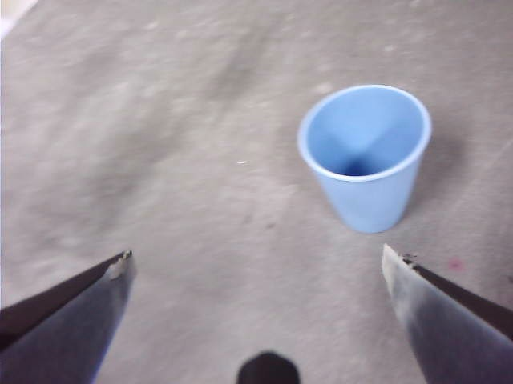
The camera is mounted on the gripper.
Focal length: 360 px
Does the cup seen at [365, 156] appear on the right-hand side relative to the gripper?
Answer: yes
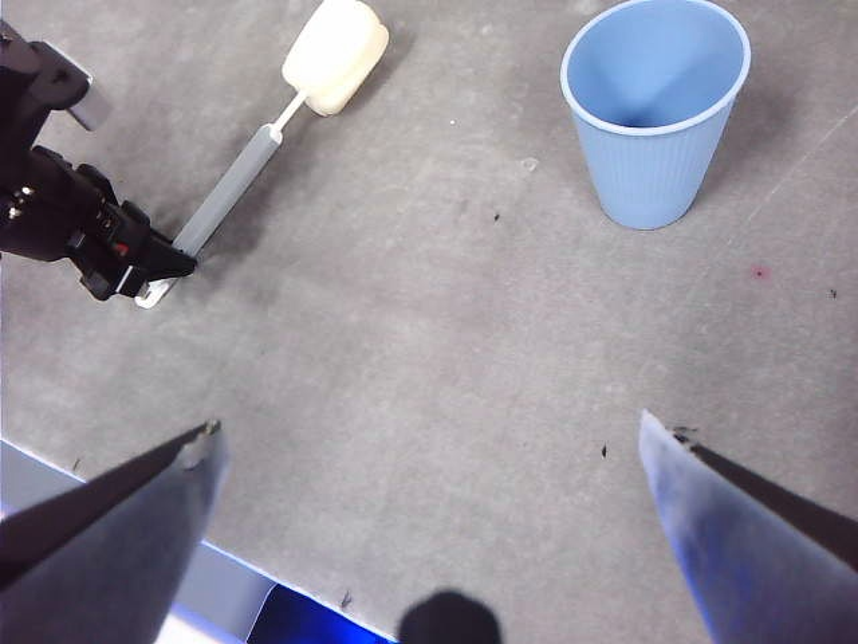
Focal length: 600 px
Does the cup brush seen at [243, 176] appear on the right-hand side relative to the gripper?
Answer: no
